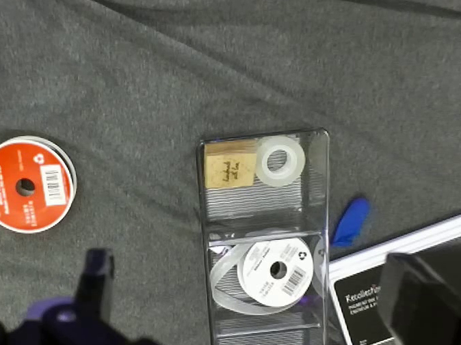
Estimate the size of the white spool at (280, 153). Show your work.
True size: about 5.4 cm
Endpoints: (280, 136), (280, 186)
Apparent size = 186 - 136 = 50 px
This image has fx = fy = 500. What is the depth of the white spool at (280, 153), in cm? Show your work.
Distance = focal length * true size / apparent size = 500 * 5.4 / 50 = 54.0 cm
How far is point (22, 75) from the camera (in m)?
0.501
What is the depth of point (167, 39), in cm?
48.8
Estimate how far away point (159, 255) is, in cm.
57.3
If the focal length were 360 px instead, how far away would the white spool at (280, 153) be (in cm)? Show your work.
Distance = focal length * true size / apparent size = 360 * 5.4 / 50 = 38.9 cm
